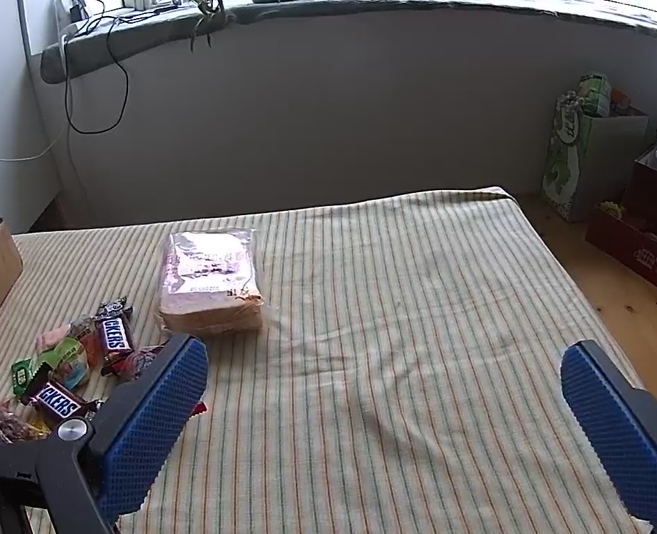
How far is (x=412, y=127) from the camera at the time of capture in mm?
797

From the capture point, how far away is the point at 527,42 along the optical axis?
0.689 m

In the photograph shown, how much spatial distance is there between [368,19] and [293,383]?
0.645 meters

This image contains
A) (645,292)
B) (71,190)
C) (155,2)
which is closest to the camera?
(645,292)

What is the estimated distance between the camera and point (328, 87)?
743 millimetres

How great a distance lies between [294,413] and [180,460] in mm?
83

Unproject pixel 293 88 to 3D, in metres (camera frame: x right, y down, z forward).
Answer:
(-0.070, -0.324, 0.741)

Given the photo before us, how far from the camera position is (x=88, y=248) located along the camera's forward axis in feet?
1.435

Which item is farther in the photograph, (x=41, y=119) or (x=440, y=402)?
(x=41, y=119)

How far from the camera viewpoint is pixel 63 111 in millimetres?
732

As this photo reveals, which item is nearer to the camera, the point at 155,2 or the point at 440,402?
the point at 440,402

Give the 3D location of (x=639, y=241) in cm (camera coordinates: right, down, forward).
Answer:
(57.1, -3.4, 64.4)

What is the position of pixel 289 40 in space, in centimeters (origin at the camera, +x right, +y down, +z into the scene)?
(-7.8, -39.8, 68.8)

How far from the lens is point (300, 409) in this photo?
27.5 cm

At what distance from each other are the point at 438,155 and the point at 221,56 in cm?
47.2

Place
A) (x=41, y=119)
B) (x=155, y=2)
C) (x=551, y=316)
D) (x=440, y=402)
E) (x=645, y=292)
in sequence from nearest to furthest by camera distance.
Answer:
(x=440, y=402)
(x=551, y=316)
(x=645, y=292)
(x=41, y=119)
(x=155, y=2)

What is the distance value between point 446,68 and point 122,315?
0.694 m

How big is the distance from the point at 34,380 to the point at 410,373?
0.968 feet

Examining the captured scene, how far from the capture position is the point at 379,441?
0.251 m

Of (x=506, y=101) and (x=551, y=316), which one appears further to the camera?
(x=506, y=101)

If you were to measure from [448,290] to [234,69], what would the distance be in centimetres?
59.0

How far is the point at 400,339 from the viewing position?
0.317 meters

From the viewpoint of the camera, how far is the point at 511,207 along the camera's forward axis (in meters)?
0.437
